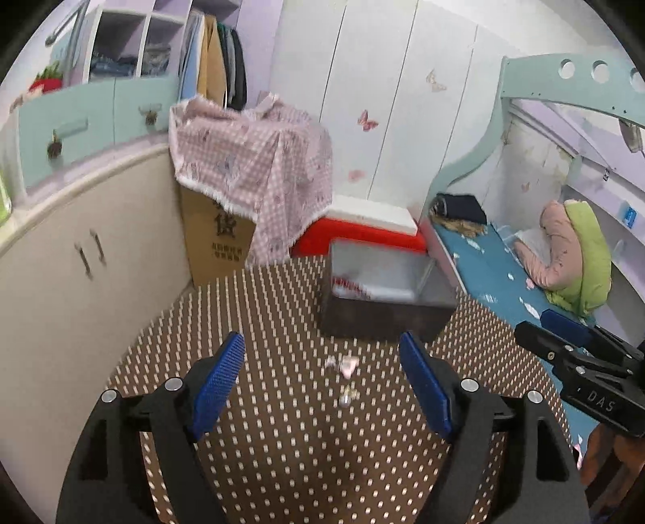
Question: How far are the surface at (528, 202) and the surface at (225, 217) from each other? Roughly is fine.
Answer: 200 centimeters

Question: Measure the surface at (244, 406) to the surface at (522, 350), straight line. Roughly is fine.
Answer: 39 centimeters

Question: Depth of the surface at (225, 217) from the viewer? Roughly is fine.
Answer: 93 centimeters

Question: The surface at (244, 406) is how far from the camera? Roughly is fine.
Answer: 19 centimeters

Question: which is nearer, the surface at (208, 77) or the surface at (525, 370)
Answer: the surface at (525, 370)

